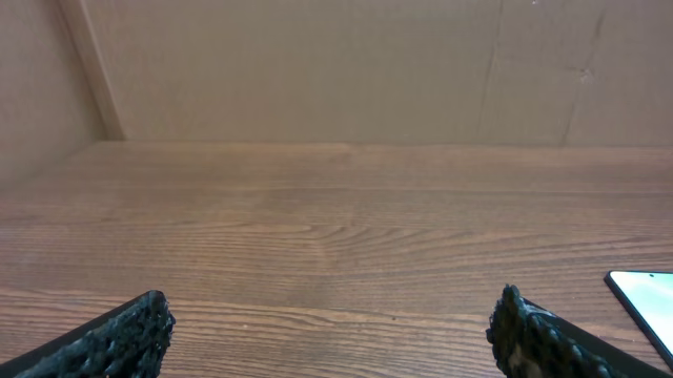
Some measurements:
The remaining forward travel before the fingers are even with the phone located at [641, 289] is 6.4 in.
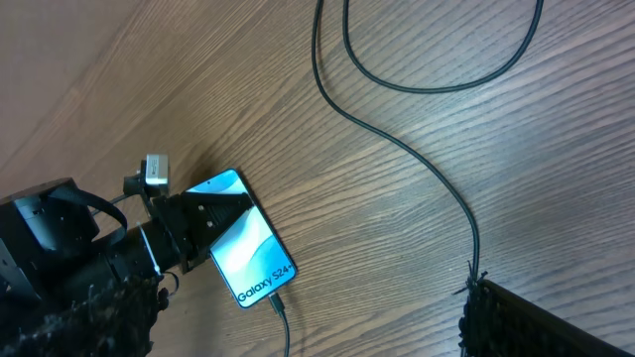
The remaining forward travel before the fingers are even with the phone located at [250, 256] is 9.5 in.
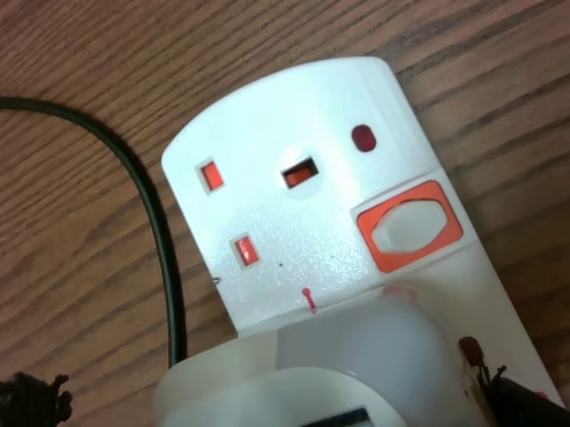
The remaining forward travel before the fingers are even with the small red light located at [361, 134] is 1.3 in.
